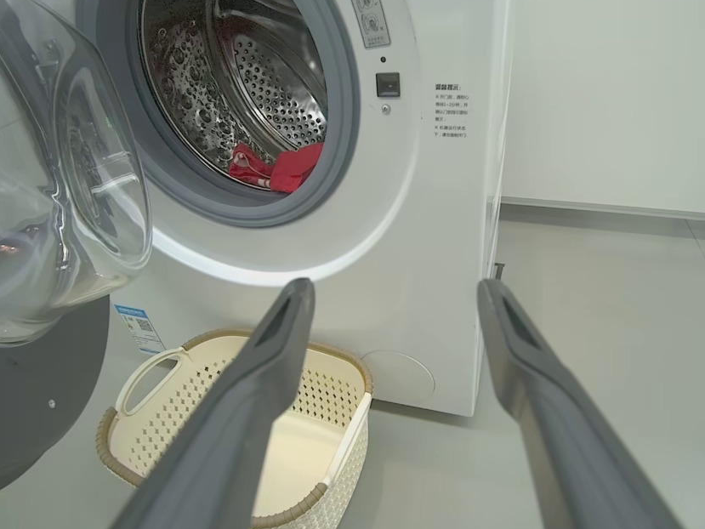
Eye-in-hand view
Which is the more faraway one, the point at (x=258, y=371) or the point at (x=684, y=285)?
point at (x=684, y=285)
What's the camera depth reading for the point at (x=628, y=416) in centimeters? Digits only.
55.9
From the camera, how far is the point at (x=624, y=179) in centimeters? Digits only.
88.5
How far is the point at (x=312, y=396) away from the point at (x=417, y=66) in centimeters? Digits only.
44.0
Find the real distance, not the image one, between the point at (x=624, y=179) and the point at (x=684, y=285). [centimeters] Digits only.
25.9
I want to know how far the point at (x=258, y=371) is from the point at (x=704, y=253). [centimeters] Digits only.
112.9
camera to the point at (x=312, y=396) distance pls
[centimeters] Digits only.
58.8
